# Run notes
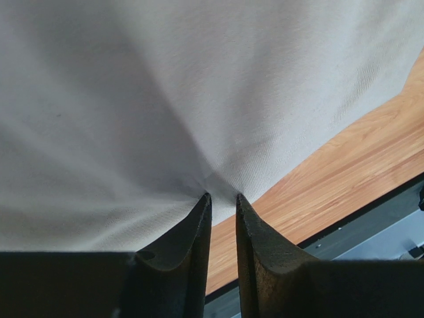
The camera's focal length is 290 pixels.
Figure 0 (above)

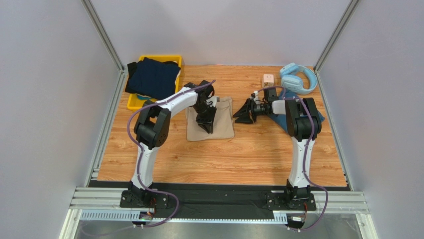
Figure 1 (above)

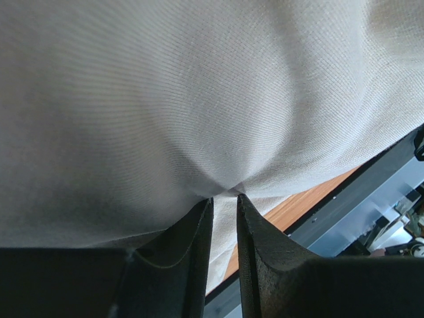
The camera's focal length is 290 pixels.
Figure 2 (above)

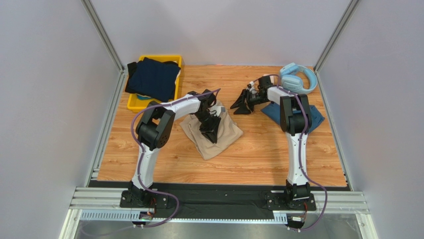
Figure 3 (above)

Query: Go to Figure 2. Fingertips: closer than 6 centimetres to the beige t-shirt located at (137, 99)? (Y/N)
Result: N
